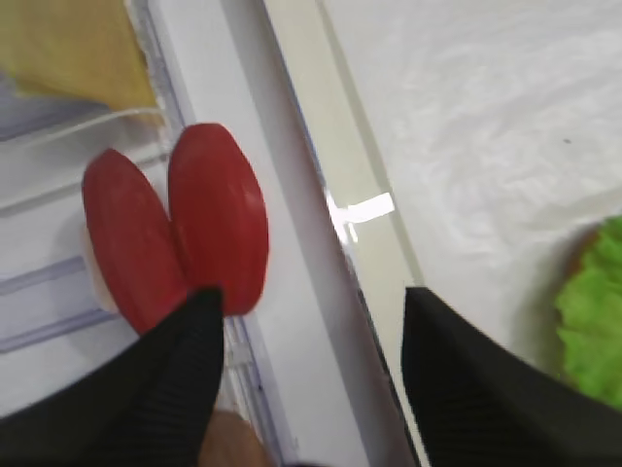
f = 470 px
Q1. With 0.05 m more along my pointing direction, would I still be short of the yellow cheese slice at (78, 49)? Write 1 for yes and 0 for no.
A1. 1

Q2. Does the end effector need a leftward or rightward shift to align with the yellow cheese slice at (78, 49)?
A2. left

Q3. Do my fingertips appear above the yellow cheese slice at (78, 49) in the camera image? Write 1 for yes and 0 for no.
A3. 0

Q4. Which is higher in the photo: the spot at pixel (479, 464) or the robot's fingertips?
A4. the robot's fingertips

